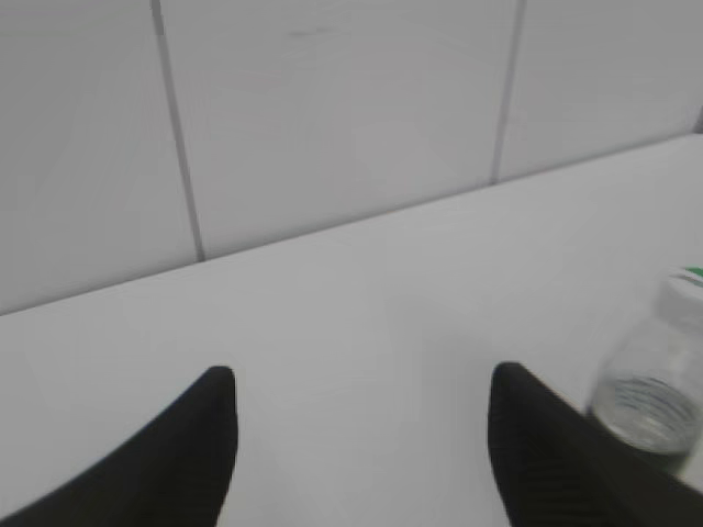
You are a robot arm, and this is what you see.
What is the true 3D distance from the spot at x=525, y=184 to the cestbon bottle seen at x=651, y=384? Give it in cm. 47.7 cm.
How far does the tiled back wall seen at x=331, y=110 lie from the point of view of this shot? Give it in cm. 56.8 cm.
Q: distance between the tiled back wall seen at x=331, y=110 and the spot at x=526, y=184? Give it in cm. 31.3 cm.
